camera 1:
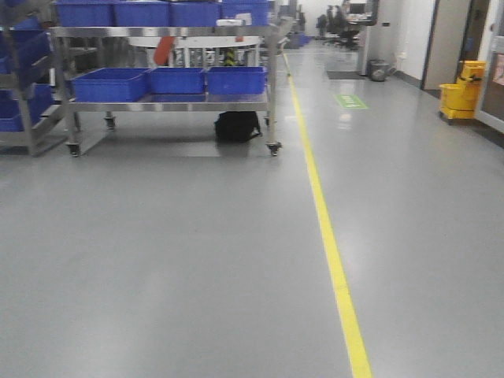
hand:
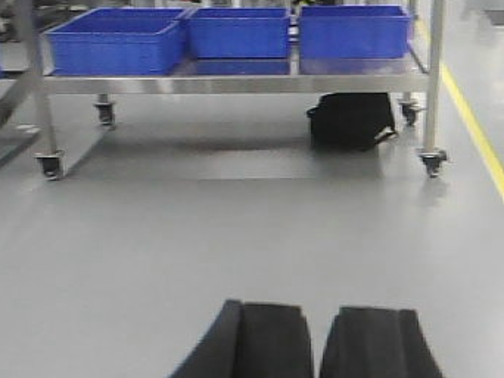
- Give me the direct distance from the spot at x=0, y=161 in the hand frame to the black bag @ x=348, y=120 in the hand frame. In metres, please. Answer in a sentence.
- The Euclidean distance from the spot at x=0, y=161 in the hand frame to the black bag @ x=348, y=120 in the hand frame measures 1.41 meters.
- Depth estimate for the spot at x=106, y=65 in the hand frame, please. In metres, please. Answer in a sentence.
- The photo places the spot at x=106, y=65 in the hand frame at a depth of 2.70 meters.
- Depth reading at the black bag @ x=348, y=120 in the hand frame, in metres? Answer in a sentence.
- The black bag @ x=348, y=120 in the hand frame is at a depth of 2.95 meters.
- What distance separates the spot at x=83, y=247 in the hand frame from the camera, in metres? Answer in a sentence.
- The depth of the spot at x=83, y=247 in the hand frame is 2.24 meters.
